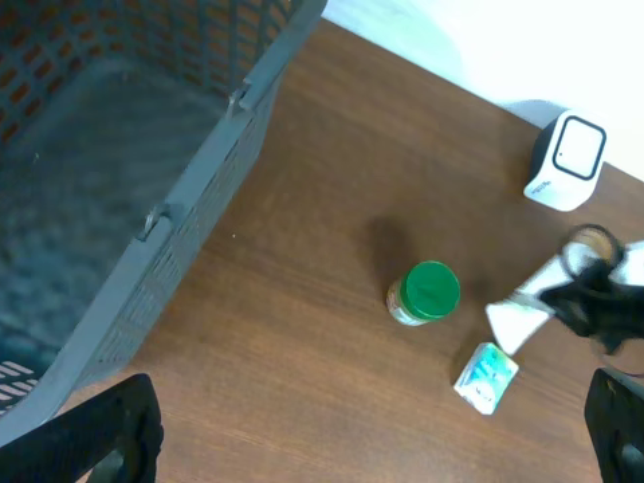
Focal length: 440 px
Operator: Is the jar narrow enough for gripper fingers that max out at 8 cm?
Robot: yes
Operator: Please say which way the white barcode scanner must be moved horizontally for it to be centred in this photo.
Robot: left
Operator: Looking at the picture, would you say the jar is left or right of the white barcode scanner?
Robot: left
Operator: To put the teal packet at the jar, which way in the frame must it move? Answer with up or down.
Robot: up
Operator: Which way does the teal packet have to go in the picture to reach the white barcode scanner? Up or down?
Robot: up
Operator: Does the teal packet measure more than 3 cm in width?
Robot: yes
